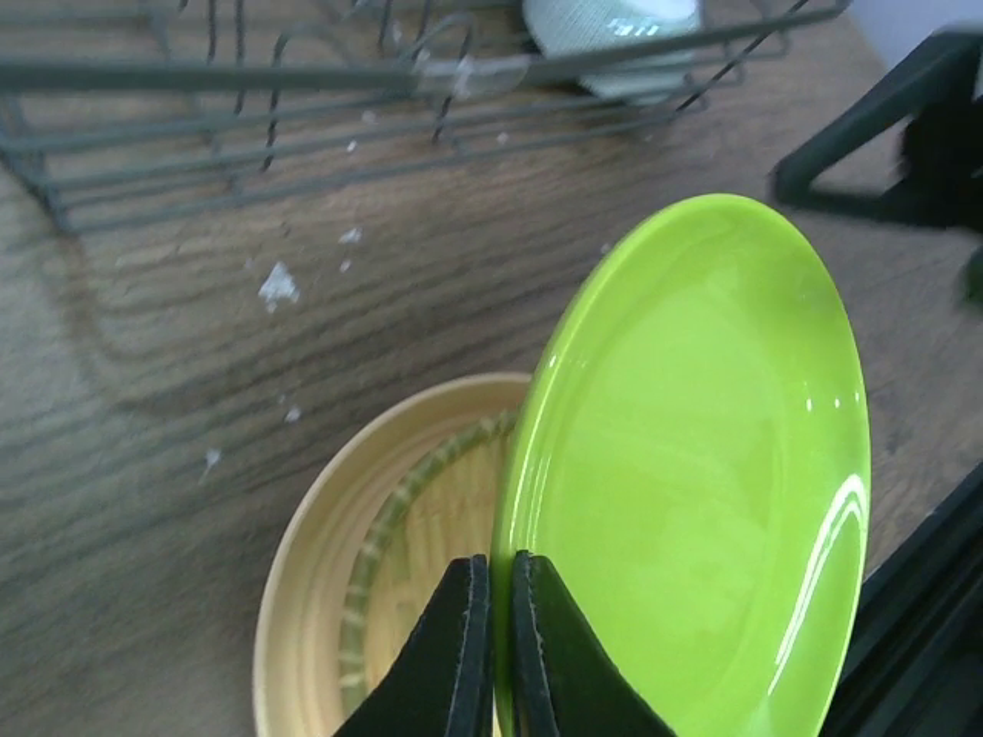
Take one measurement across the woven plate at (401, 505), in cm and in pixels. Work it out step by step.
True span ≈ 14.3 cm
Edges: (254, 692), (519, 375)
Span in the image = √((519 - 254)² + (692 - 375)²) = 413 px
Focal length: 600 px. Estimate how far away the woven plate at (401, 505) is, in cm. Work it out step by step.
Distance from the camera = focal length × true span / span in the image = 600 × 14.3 / 413 = 20.8 cm
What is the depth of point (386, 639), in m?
0.204
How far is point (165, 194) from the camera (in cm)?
25.1
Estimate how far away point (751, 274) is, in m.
0.154
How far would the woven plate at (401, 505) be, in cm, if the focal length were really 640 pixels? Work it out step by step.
Distance from the camera = focal length × true span / span in the image = 640 × 14.3 / 413 = 22.2 cm
